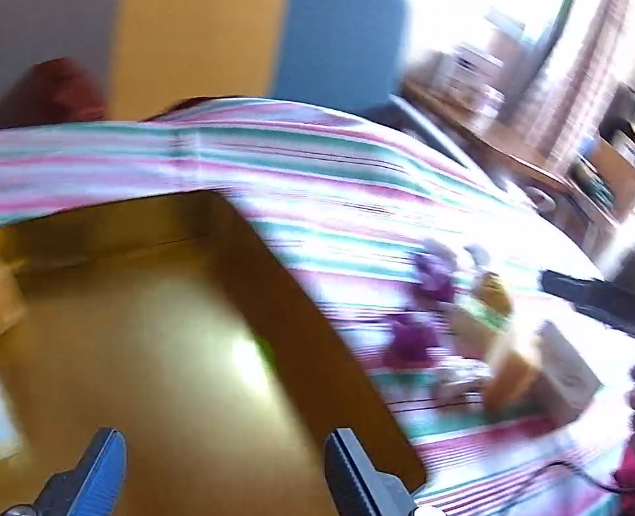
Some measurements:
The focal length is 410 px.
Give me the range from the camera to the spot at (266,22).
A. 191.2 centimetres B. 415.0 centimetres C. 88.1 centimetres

C. 88.1 centimetres

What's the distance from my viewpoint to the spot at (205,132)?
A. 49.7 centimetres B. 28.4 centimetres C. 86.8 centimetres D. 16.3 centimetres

A. 49.7 centimetres

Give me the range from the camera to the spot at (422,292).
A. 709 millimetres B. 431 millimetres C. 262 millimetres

B. 431 millimetres

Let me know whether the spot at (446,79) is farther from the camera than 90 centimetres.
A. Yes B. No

A. Yes

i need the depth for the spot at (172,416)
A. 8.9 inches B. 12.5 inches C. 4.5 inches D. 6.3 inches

A. 8.9 inches

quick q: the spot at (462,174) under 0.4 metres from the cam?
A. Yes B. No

B. No

